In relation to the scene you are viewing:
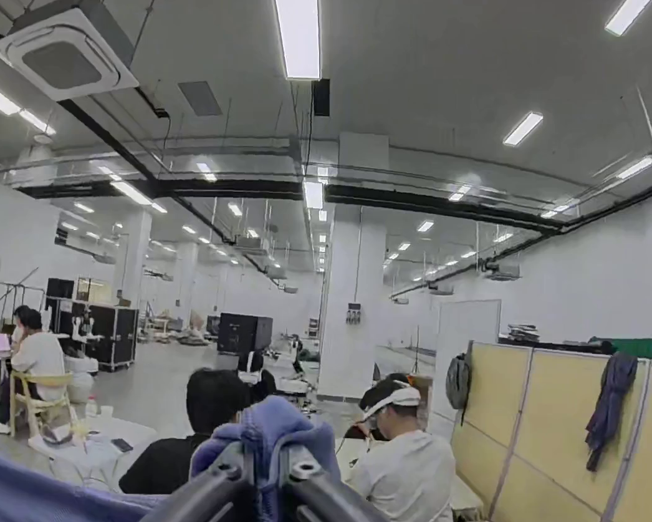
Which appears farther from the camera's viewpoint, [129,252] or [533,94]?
[129,252]

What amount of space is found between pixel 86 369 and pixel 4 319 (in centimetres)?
160.6

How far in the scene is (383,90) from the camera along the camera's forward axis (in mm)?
5468

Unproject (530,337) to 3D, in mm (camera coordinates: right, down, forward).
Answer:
(4956, 1674, 7525)

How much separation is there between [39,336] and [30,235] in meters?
3.567

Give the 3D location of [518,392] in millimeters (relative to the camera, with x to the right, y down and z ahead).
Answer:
(1286, 813, 2012)

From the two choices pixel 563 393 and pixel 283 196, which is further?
pixel 283 196

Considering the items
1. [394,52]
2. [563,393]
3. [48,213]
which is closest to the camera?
[563,393]

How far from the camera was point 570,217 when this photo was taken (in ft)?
20.973

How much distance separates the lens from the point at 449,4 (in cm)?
345.7

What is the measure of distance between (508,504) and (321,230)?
6514 mm

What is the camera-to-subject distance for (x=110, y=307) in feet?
18.200

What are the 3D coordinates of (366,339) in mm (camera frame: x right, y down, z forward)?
(750, 1391, 6228)

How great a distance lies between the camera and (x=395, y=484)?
3.675 feet

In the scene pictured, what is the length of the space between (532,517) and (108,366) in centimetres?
655.0

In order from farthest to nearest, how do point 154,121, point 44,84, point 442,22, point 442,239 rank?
point 442,239, point 154,121, point 442,22, point 44,84

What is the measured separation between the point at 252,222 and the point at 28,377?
604.2 centimetres

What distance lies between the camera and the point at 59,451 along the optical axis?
1.094 metres

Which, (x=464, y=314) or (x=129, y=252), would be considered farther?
(x=129, y=252)

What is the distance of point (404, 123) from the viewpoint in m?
6.389

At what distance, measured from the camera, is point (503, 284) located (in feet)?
27.841

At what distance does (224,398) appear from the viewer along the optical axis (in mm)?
1054

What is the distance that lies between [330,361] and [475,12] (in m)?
5.838
